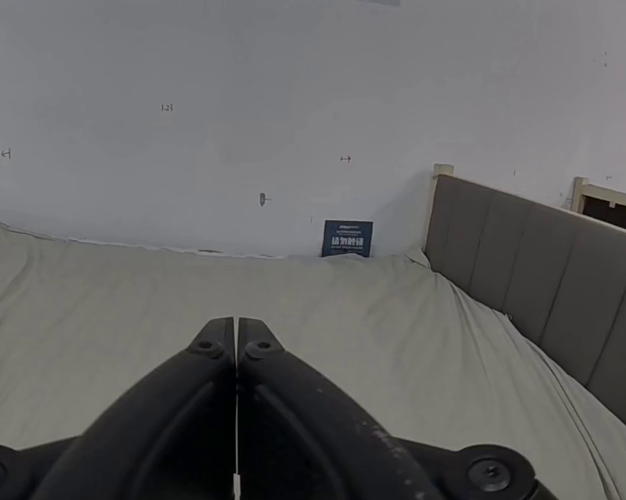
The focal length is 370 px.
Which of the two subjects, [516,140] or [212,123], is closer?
[212,123]

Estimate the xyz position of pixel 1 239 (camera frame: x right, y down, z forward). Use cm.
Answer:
(-96.3, 2.3, 86.8)

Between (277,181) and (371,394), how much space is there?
793 mm

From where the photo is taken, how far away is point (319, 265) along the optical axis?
3.790ft

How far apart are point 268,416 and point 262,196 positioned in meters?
1.157

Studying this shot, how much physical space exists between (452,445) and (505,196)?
0.609 m

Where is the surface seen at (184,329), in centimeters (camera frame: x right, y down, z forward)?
(-25.0, 16.9, 70.4)

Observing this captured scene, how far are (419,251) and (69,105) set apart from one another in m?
1.312

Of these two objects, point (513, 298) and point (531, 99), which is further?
point (531, 99)

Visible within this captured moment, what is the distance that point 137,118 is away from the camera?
1.038 m

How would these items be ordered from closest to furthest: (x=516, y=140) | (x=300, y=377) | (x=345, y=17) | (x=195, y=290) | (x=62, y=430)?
(x=300, y=377)
(x=62, y=430)
(x=195, y=290)
(x=345, y=17)
(x=516, y=140)

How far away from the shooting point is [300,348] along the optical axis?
0.709 m

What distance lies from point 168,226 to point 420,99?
0.992 m

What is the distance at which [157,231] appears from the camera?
1177 mm

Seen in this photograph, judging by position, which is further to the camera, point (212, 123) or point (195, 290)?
point (212, 123)

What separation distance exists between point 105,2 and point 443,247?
4.533ft

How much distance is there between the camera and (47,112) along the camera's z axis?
962 millimetres

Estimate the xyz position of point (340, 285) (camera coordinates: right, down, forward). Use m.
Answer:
(0.078, 0.100, 1.017)

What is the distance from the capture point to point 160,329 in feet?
2.247

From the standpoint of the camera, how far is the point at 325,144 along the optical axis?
3.892ft

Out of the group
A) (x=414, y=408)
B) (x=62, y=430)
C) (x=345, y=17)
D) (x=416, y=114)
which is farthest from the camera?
(x=416, y=114)

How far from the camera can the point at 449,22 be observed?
1.121 meters

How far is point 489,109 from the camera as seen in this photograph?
1259 mm
